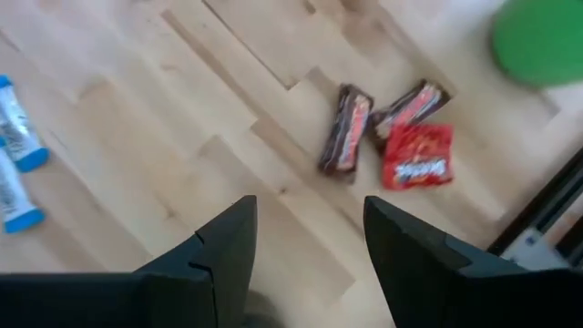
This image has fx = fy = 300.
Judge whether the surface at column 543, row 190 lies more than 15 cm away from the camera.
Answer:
yes
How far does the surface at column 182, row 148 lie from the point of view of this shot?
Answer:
31.1 cm
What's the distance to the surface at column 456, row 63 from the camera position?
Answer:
33.4 cm
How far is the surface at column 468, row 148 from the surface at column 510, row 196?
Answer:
7.2 cm
